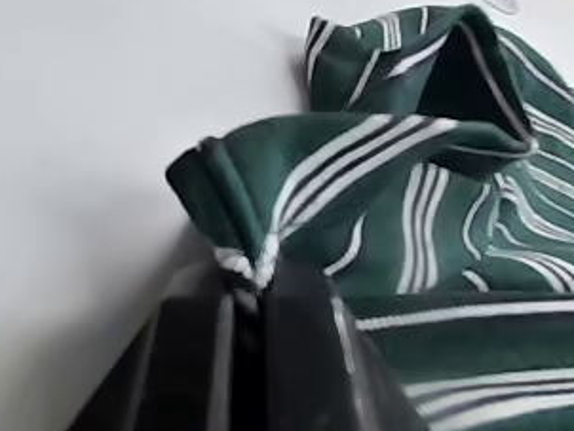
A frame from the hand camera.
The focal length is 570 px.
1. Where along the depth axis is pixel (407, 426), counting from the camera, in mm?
65 mm, roughly.
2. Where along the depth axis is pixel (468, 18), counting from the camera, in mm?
189 mm from the camera.
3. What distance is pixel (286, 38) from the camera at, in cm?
20.4 cm, roughly.
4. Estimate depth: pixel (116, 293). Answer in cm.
It's 10.9 cm away.
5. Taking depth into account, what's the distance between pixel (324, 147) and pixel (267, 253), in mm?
They're about 34 mm apart.
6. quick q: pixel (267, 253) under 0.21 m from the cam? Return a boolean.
True
